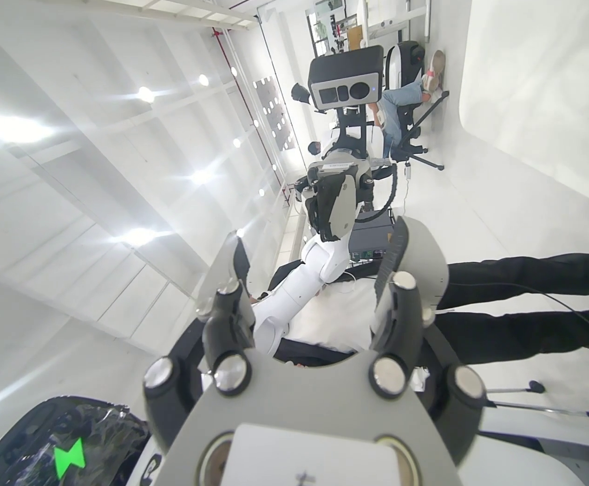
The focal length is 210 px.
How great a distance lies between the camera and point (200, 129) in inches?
178.79

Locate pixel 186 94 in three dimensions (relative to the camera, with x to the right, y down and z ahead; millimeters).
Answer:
(-2247, -3163, 4347)

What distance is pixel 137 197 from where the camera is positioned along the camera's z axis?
350.0 cm

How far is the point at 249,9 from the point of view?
464.5cm

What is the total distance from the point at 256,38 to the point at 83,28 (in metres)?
3.572

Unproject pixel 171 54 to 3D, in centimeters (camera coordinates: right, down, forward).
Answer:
(-242.7, -377.9, 406.8)

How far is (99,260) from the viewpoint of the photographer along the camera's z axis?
129.33 inches

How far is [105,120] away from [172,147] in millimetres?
942

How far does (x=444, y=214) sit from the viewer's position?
2124mm

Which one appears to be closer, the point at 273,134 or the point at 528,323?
the point at 528,323

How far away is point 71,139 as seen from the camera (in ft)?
9.813

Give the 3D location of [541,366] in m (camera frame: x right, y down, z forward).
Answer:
(1.364, 0.676, 1.075)

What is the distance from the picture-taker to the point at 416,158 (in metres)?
2.006

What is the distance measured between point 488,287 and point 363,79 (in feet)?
2.900

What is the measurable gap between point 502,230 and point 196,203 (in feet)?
14.981

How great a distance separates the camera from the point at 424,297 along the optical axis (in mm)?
76

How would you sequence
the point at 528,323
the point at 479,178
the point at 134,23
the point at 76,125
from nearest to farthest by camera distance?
the point at 528,323 < the point at 479,178 < the point at 76,125 < the point at 134,23

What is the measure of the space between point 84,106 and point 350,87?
4.432 meters

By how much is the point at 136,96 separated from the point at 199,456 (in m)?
5.062

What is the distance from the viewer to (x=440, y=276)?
0.253 ft

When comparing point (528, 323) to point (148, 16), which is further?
point (148, 16)

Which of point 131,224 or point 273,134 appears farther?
point 273,134

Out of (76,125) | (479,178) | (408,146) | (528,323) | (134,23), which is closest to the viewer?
(528,323)
